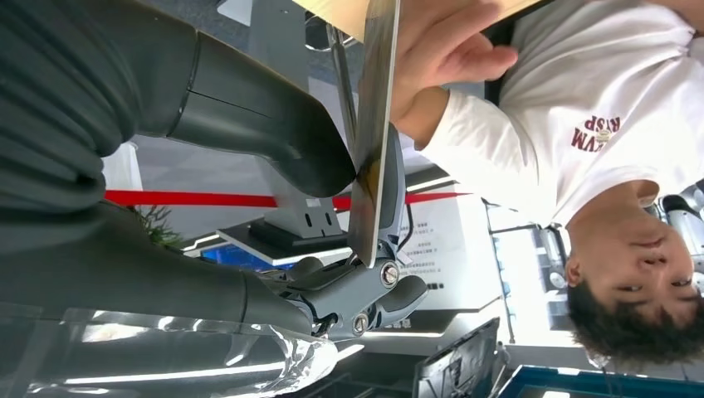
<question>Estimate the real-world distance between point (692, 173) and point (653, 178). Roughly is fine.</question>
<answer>roughly 8 cm</answer>
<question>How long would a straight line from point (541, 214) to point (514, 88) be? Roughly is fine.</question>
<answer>roughly 26 cm</answer>
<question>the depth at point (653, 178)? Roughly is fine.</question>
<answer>roughly 70 cm</answer>
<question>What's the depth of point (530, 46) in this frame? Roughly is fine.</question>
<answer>roughly 74 cm</answer>
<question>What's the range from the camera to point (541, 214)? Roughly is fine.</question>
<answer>roughly 77 cm</answer>
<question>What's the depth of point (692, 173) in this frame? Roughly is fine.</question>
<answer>roughly 71 cm</answer>
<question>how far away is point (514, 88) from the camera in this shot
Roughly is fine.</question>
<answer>roughly 74 cm</answer>
